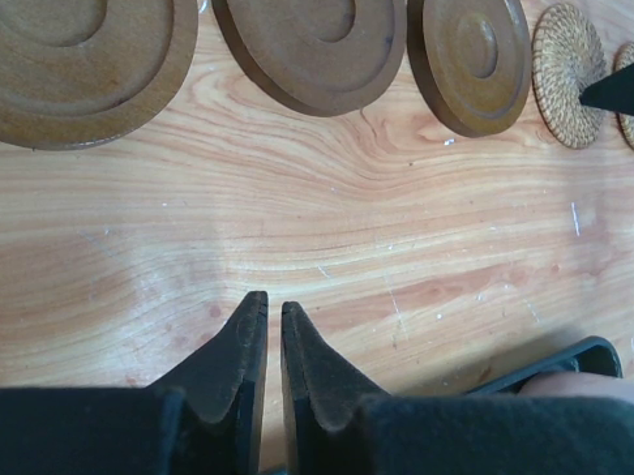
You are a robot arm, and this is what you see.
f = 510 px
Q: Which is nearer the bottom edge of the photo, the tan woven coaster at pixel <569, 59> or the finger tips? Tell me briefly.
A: The finger tips are closer to the bottom edge than the tan woven coaster at pixel <569, 59>.
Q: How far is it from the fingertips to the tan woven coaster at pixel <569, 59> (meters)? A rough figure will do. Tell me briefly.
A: roughly 0.35 m
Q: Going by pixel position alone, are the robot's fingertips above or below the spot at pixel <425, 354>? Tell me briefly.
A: The robot's fingertips appear above the spot at pixel <425, 354> in the frame.
